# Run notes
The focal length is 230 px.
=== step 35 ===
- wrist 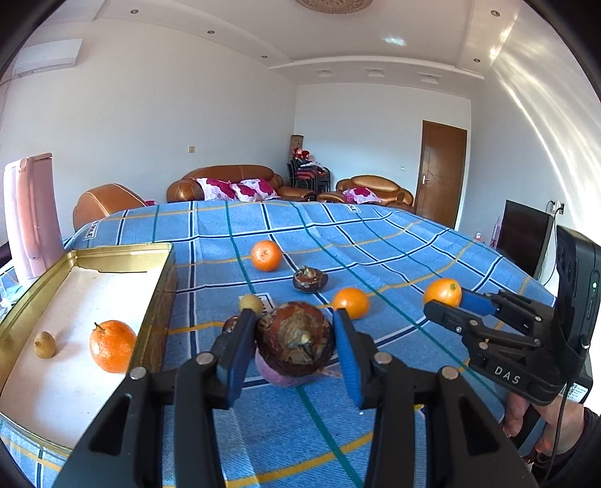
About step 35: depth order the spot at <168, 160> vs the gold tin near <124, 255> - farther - The spot at <168, 160>.
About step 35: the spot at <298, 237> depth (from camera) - 0.46 m.
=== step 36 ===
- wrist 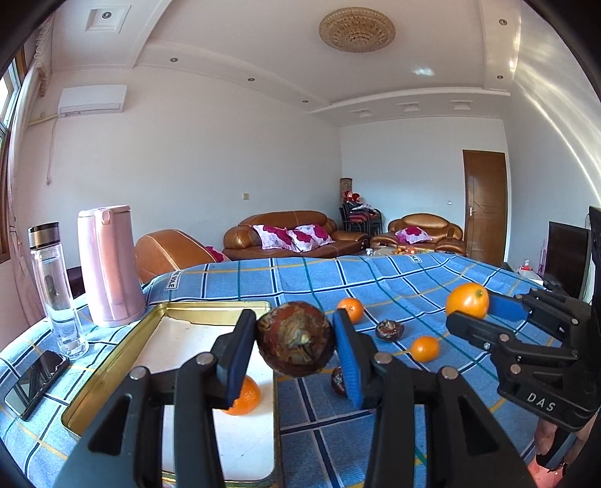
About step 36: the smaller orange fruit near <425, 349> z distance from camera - 0.24 m.
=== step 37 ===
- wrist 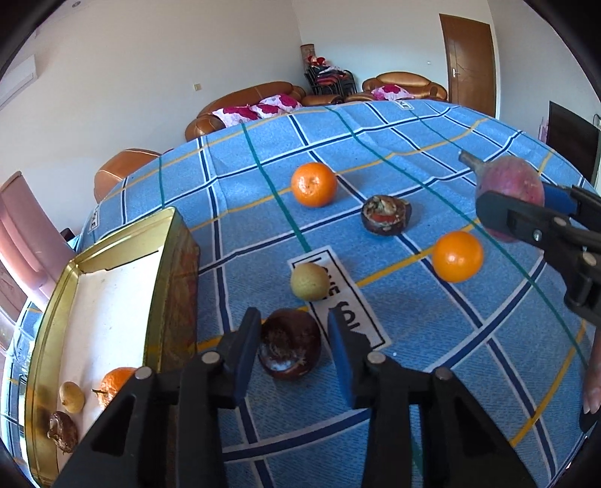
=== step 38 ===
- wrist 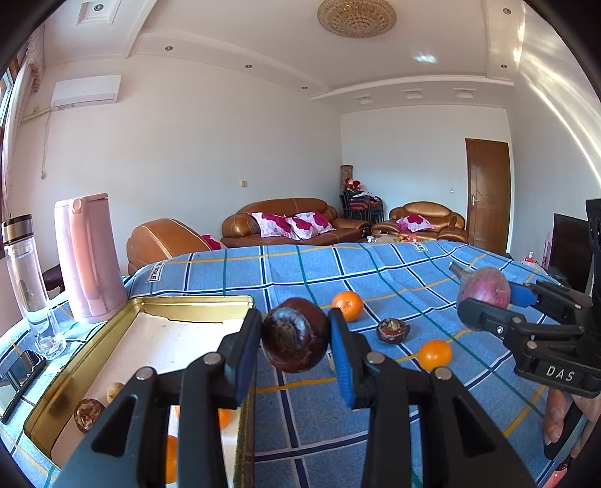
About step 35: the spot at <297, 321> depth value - 0.11 m.
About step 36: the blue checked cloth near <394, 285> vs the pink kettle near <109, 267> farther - The blue checked cloth.
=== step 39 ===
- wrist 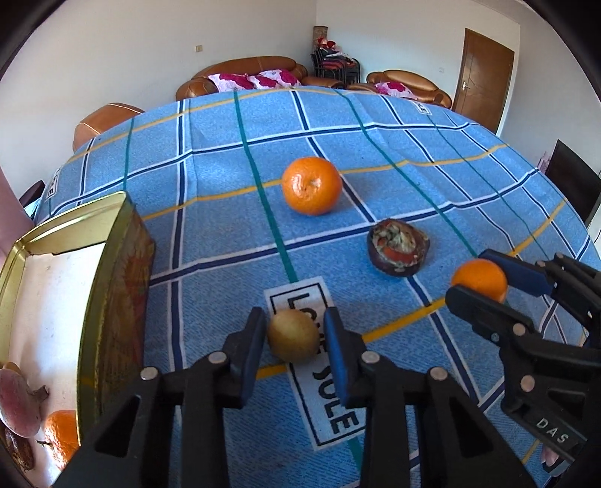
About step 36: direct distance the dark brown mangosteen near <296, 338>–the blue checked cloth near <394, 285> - 0.46 m.
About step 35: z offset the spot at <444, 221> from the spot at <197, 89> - 1.42 m.
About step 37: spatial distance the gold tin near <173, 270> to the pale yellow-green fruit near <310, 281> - 0.10 m.
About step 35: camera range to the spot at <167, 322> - 0.20 m.
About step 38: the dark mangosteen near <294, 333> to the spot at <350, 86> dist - 4.30 m.
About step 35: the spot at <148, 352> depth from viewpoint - 0.13 m.
